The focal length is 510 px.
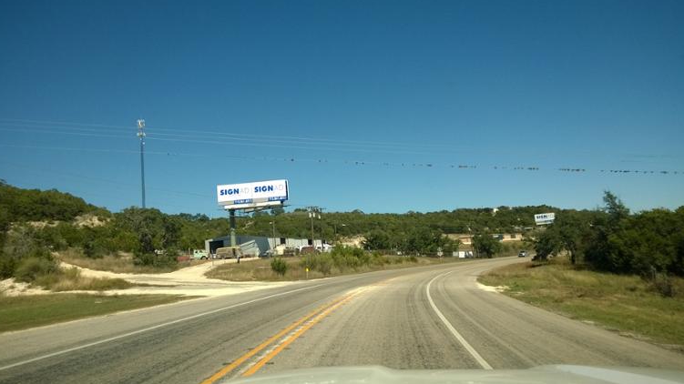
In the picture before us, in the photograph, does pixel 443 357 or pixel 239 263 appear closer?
pixel 443 357

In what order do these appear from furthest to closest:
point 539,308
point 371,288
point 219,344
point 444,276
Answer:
point 444,276
point 371,288
point 539,308
point 219,344

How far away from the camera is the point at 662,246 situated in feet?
154

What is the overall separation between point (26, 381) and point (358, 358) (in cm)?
503

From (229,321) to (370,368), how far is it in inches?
380

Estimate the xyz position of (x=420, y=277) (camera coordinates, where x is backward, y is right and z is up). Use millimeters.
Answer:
(-46631, 7135, -7769)

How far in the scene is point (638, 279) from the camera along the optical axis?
42.4 meters

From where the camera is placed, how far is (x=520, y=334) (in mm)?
11377

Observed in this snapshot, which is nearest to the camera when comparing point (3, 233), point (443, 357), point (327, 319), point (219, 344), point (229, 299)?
point (443, 357)

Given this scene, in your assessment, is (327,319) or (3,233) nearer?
(327,319)

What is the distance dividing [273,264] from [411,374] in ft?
154

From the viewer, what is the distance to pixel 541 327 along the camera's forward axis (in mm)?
12775

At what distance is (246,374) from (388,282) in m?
30.9

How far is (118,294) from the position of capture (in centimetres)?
3141

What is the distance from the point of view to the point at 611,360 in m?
8.19

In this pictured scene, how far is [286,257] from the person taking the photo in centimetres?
7965

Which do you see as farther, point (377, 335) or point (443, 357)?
point (377, 335)

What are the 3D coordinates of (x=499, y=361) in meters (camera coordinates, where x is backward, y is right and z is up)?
(-8.08, 2.49, -2.68)

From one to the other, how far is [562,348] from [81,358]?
893cm

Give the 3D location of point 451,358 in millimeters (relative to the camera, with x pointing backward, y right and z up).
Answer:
(-8323, 1777, -2719)

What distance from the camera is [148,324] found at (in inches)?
584

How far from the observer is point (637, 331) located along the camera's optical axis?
1218 centimetres

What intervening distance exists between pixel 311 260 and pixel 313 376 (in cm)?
5339
